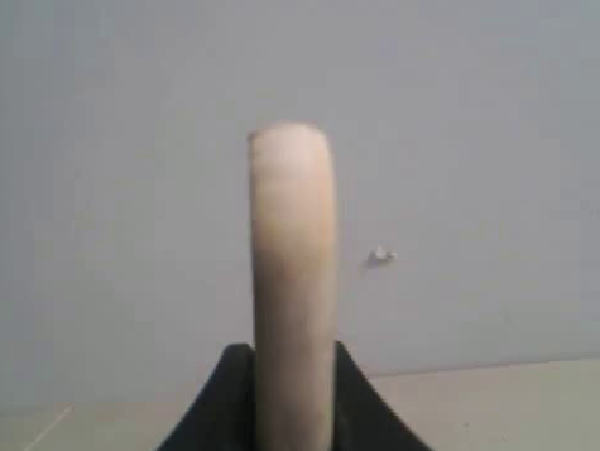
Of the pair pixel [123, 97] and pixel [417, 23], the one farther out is pixel [123, 97].
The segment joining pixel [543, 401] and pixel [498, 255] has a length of 4.7 inches.
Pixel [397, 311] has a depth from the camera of 23.0 inches.
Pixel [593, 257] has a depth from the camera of 19.4 inches.
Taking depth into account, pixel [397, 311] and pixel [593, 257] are 6.8 inches apart.
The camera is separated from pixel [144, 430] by 27.8 inches.
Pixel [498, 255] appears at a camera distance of 20.5 inches.
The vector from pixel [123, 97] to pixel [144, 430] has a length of 14.6 inches.
